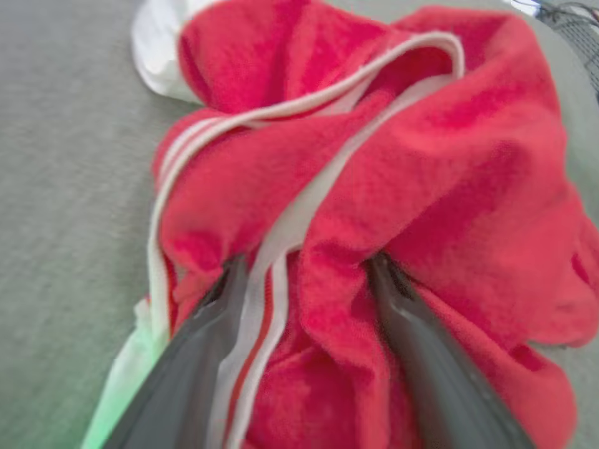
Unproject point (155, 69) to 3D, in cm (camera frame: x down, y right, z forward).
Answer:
(-6.6, -6.1, 13.0)

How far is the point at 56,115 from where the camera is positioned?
0.13 meters

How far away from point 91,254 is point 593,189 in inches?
10.51

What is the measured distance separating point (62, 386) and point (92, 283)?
31 mm

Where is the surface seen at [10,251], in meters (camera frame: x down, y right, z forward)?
(0.009, -0.099, 0.104)

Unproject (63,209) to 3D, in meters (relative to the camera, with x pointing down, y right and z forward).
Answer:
(-0.006, -0.086, 0.113)

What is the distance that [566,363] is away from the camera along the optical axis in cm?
12.7

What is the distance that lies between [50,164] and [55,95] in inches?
1.49

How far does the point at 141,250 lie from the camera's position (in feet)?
0.36

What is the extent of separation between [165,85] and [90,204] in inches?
2.30

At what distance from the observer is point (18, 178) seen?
11.6cm

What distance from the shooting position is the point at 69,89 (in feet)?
0.45

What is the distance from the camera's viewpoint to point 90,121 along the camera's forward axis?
5.13 inches

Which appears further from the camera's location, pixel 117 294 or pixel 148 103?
pixel 148 103

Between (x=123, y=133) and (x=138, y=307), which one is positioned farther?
(x=123, y=133)

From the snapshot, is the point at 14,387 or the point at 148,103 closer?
the point at 14,387

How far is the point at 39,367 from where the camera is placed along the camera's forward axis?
0.09m

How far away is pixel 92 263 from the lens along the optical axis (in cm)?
10.6

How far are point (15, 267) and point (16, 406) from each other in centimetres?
4.3

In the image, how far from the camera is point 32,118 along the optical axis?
12.8 centimetres

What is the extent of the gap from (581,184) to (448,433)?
198 mm
